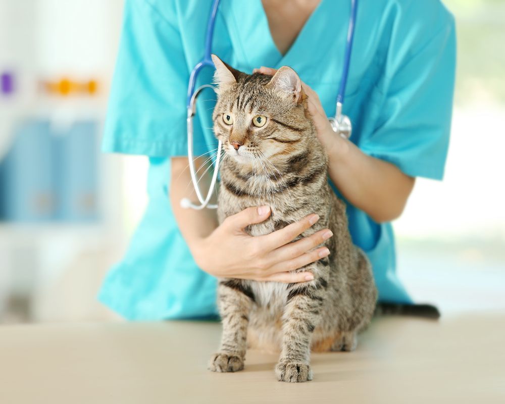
Q1. distance camera the cat at [290, 194]
Use meters.
A1. 1.32 m

Q2. Tell me the distance from the viewpoint to the blue binder at [77, 172]. Use meters.
A2. 2.39 m

Q3. Estimate how far the stethoscope chest piece at [341, 122] lies from the blue binder at [77, 172] in the physical scene. Use meters.
A3. 1.14 m

Q4. Is the point at [376, 202] or the point at [305, 298] the nearer one?
A4. the point at [305, 298]

Q5. hey which is further back, the point at [49, 12] or the point at [442, 91]
A5. the point at [49, 12]

Q6. How far away does the stethoscope chest piece at [341, 122] sit from the point where this was shot (meters)?
A6. 1.42 m

Q7. distance the cat at [290, 194] and the point at [376, 202]
Use meters.
A7. 0.26 m

